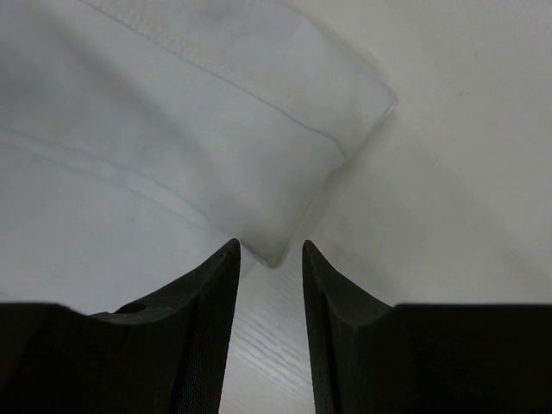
> Say which is more distant from the camera: point (242, 65) or point (286, 284).
Point (286, 284)
> Which object has the greater depth, point (191, 255) or point (309, 400)?
Point (309, 400)
> Report the depth value at point (476, 246).
Approx. 8.3 in
> Need depth of point (337, 65) from the camera.
Approx. 7.0 in
> Using depth, how far is point (337, 65) from point (191, 255)?
Approx. 5.2 in
